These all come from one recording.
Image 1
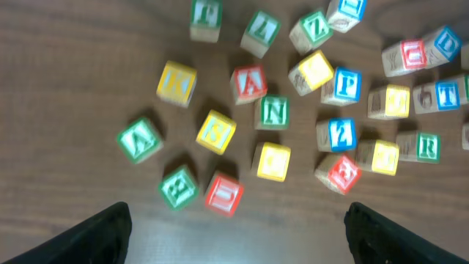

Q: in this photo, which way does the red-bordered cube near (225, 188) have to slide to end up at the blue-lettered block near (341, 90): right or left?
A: Right
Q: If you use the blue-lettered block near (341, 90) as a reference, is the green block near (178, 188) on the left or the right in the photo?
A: Left
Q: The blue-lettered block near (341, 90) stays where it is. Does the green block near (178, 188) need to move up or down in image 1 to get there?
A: Up
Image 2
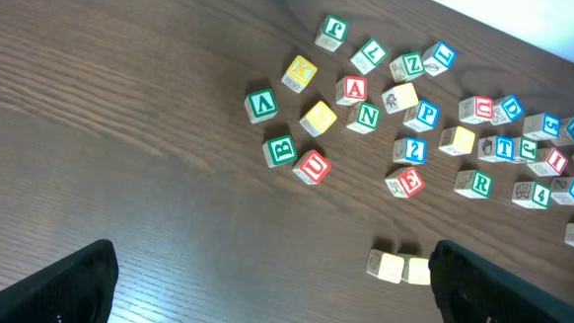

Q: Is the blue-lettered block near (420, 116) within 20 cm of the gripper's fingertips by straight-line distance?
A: No
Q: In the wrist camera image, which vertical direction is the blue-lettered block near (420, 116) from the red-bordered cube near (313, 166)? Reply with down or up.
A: Up
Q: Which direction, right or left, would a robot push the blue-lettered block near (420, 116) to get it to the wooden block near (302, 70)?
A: Left
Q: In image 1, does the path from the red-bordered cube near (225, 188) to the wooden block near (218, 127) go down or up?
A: Up
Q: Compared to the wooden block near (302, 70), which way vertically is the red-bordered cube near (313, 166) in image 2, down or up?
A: Down
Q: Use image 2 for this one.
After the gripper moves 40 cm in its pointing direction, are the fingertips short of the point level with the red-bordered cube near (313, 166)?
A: No
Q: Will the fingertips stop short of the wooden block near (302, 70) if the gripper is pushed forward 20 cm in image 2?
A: Yes
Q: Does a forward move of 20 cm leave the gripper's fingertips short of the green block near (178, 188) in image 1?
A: No
